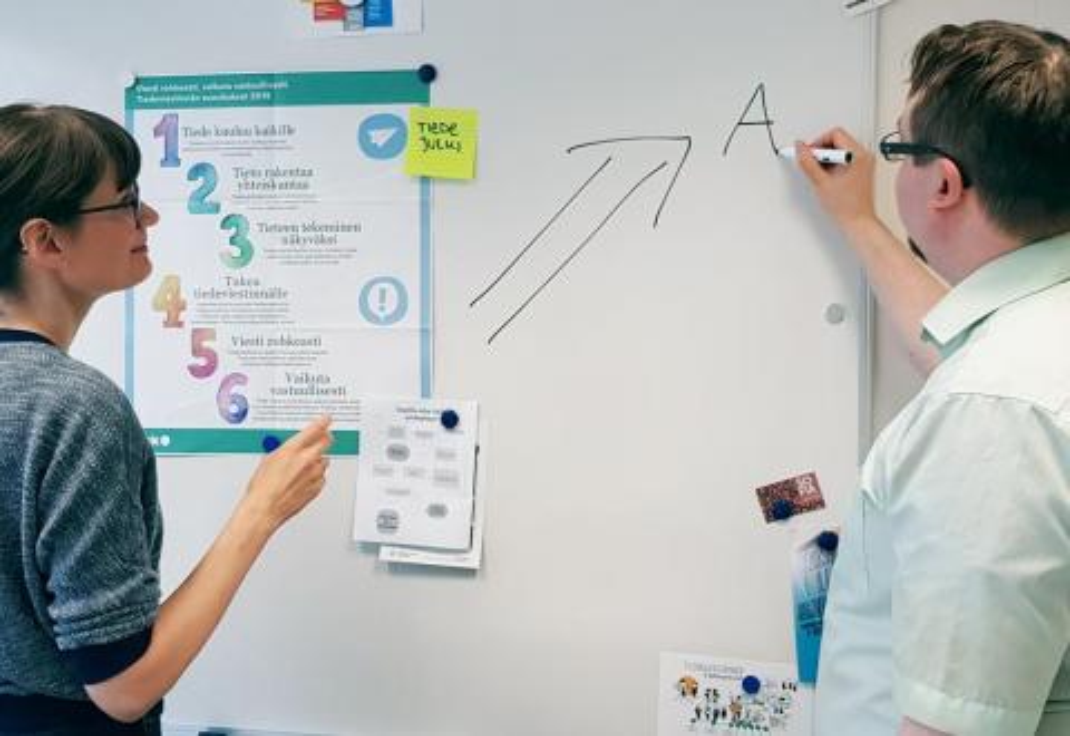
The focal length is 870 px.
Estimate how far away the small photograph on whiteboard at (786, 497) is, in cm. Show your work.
Edges: (759, 508), (821, 487)
Actual span ≈ 9.2 cm
Span in pixels = √((821 − 759)² + (508 − 487)²) = 65 px
Distance from the camera = focal length × actual span / span in pixels = 870 × 9.2 / 65 = 123.1 cm
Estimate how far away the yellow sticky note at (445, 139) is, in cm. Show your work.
Edges: (405, 144), (478, 144)
Actual span ≈ 10.7 cm
Span in pixels = 478 − 405 = 73 px
Distance from the camera = focal length × actual span / span in pixels = 870 × 10.7 / 73 = 127.5 cm
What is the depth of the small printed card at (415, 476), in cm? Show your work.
Edges: (415, 400), (415, 548)
Actual span ≈ 22.4 cm
Span in pixels = 548 − 400 = 148 px
Distance from the camera = focal length × actual span / span in pixels = 870 × 22.4 / 148 = 131.7 cm
